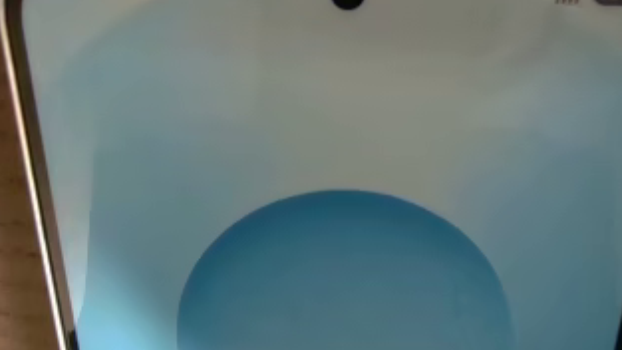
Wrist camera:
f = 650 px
The z-distance from the camera to the phone at pixel <348, 235> is 0.072 m.
From where the picture was taken, pixel <561, 219> is about 0.071 m away.
The camera is separated from pixel <207, 122> by 0.069 m.
Relative to the camera, pixel <440, 239> sits at a depth of 0.072 m.
From the lens, pixel <64, 297> is about 0.078 m away.
The straight-line distance between the phone at pixel <348, 235> and pixel <440, 239> is 0.010 m.
Pixel <593, 128> is at a depth of 0.068 m.
